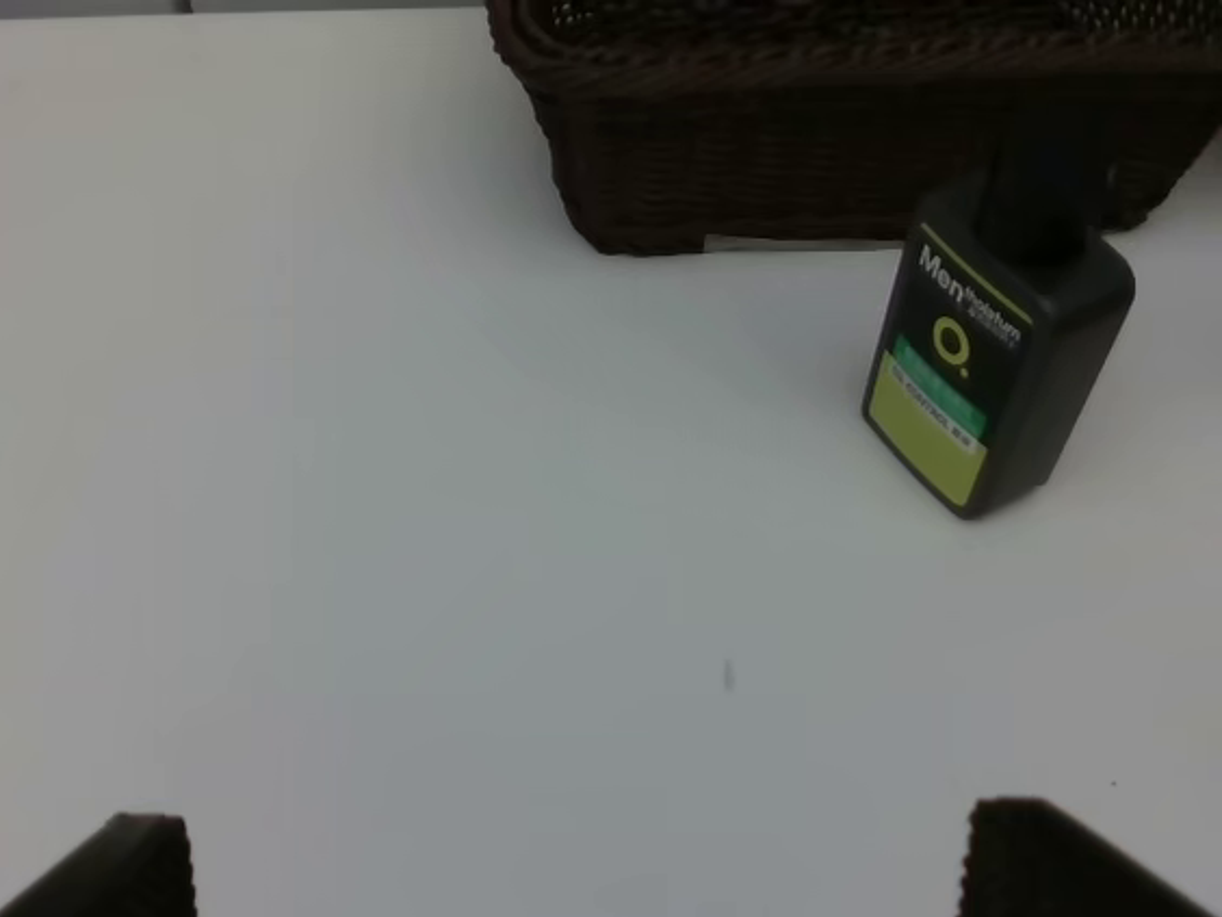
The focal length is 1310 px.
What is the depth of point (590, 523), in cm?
43.9
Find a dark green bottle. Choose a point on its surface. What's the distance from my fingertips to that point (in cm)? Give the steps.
Where the fingertips would meet: at (576, 848), depth ≈ 12.4 cm
Dark green bottle: at (1012, 298), depth ≈ 36.6 cm
Ahead = object depth − fingertip depth = 36.6 − 12.4 = 24.2 cm
Right of the fingertips ≈ 12.7 cm
Down from the fingertips ≈ -9.4 cm
Distance = √(ahead² + right² + down²) = √(24.2² + 12.7² + (-9.4)²) = 28.9 cm
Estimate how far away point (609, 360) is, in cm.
48.8
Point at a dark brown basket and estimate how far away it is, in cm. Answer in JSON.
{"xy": [694, 118], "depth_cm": 45.8}
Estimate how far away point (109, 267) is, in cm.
51.9
